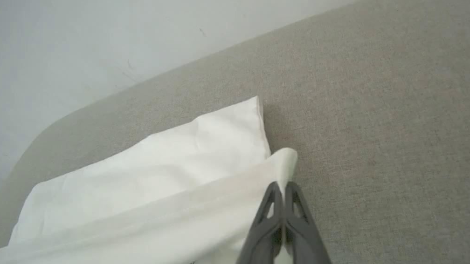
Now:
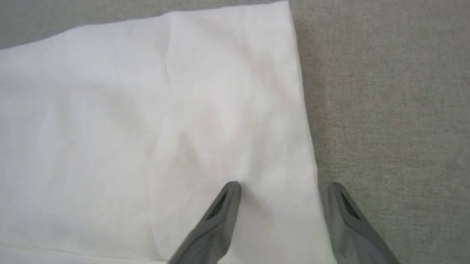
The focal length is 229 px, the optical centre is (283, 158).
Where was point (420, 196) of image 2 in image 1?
[354, 185]
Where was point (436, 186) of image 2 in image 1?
[363, 177]
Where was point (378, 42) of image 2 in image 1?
[317, 104]
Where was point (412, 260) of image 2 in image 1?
[356, 225]
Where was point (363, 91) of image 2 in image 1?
[311, 134]
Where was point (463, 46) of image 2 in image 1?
[370, 90]
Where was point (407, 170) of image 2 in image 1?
[343, 172]
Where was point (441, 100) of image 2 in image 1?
[359, 126]
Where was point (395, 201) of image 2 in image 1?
[339, 192]
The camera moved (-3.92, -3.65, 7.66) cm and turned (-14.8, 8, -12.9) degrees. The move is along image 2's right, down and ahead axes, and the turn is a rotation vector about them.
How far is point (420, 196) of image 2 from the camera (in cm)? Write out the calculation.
In image 1: (354, 185)
Lens distortion: small
With the camera's turn undone = (354, 185) rotated by (14.8, -8, 12.9) degrees = (319, 137)
Shift in x = 319 - 420 = -101 px
Pixels from centre = 319 - 283 = 36 px
Depth = (focal length * move right - pixels from centre * move ahead) / shift = (229 * (-3.92) - 36 * 7.66) / (-101) = (-897.68 - 275.76) / (-101) = -1173.44 / (-101) = 11.6 cm
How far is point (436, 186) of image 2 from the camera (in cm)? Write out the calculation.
In image 1: (363, 177)
Lens distortion: small
With the camera's turn undone = (363, 177) rotated by (14.8, -8, 12.9) degrees = (329, 132)
Shift in x = 329 - 436 = -107 px
Pixels from centre = 329 - 283 = 46 px
Depth = (focal length * move right - pixels from centre * move ahead) / shift = (229 * (-3.92) - 46 * 7.66) / (-107) = (-897.68 - 352.36) / (-107) = -1250.04 / (-107) = 11.7 cm
